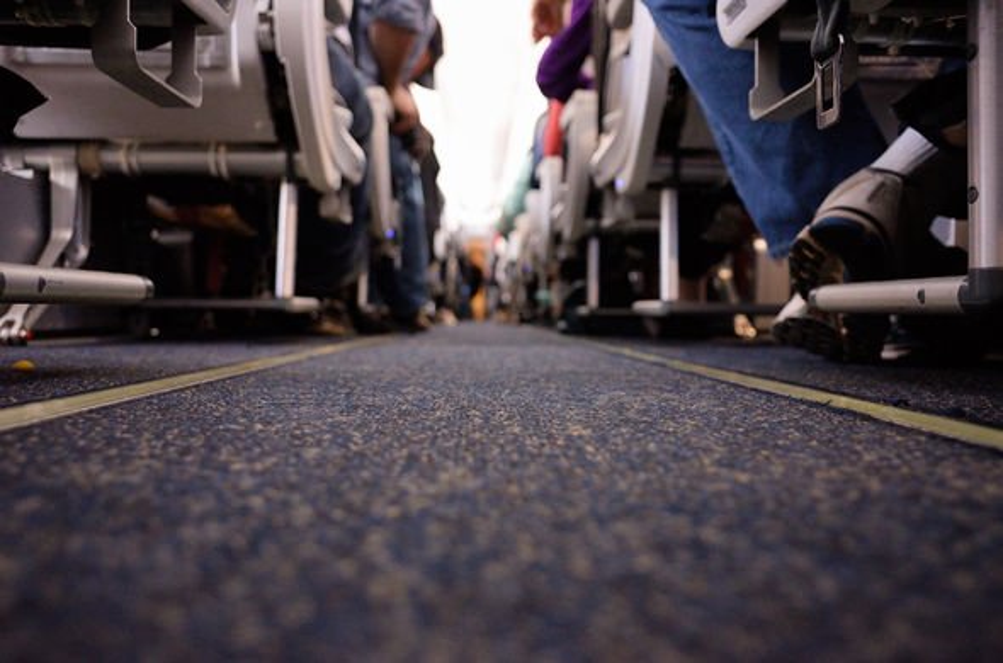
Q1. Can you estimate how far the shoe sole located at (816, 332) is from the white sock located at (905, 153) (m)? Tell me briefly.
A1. About 0.201 m, straight-line.

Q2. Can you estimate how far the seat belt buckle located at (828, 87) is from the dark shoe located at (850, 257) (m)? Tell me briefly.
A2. About 0.200 m, straight-line.

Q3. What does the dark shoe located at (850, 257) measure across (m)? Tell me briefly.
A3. Approximately 0.094 m.

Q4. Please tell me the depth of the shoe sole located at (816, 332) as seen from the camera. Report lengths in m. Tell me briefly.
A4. 0.814 m.

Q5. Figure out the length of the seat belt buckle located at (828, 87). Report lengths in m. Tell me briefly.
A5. Probably 0.070 m.

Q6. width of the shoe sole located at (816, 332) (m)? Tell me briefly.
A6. I'd say 0.110 m.

